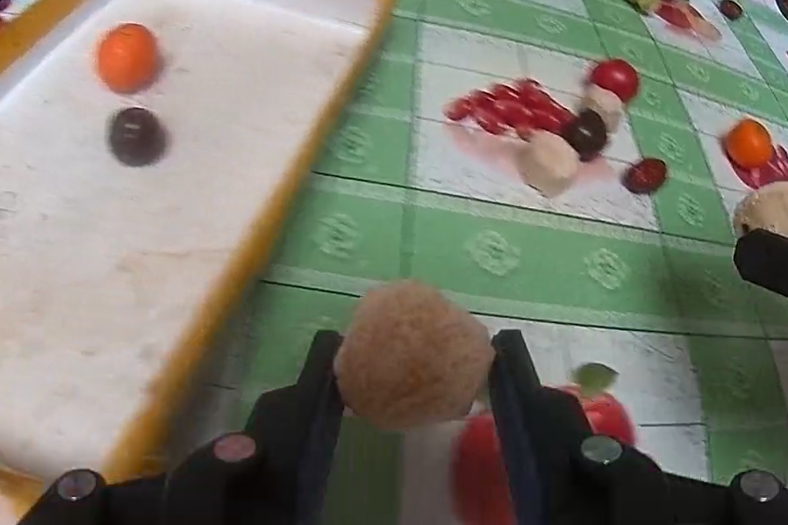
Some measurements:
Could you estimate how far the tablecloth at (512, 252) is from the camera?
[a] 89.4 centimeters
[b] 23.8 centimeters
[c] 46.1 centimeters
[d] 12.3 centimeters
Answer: b
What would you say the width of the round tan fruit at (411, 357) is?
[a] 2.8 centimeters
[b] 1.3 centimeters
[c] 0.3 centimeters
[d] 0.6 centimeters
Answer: a
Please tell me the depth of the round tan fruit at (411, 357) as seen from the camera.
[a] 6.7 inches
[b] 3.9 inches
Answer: b
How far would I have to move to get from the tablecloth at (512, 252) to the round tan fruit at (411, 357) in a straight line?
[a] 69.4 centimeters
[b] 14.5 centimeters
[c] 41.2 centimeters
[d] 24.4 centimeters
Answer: b
